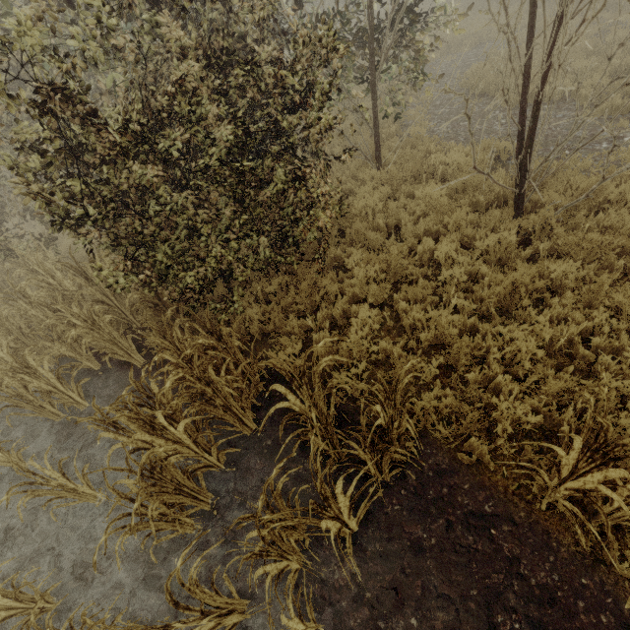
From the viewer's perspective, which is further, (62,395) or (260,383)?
(62,395)

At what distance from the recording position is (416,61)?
24.0 ft

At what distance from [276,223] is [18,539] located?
5806 mm

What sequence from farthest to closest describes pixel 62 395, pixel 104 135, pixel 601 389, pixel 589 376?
pixel 62 395
pixel 589 376
pixel 104 135
pixel 601 389

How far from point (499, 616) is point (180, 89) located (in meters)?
5.96

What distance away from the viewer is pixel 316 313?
5684 mm

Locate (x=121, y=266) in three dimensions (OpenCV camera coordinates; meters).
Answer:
(-2.45, -0.62, 3.99)

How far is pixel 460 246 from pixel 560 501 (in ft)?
14.3

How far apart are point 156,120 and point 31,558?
561 cm

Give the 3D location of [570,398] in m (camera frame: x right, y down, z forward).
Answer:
(2.91, 0.95, 3.59)

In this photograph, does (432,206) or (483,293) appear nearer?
(483,293)

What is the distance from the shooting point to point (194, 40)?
3.59m

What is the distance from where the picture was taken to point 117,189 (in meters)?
3.75

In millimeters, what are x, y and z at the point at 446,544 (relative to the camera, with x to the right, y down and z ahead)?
(1309, 2289, 3137)

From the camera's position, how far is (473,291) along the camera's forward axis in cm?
516

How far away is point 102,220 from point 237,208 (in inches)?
69.3

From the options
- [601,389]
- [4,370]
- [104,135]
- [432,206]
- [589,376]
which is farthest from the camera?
[432,206]

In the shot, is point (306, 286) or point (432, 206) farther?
point (432, 206)

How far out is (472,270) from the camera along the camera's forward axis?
17.0 ft

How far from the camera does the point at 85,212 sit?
3123 mm

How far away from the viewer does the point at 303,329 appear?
17.9ft

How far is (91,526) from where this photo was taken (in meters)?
4.17

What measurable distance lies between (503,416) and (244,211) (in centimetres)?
436
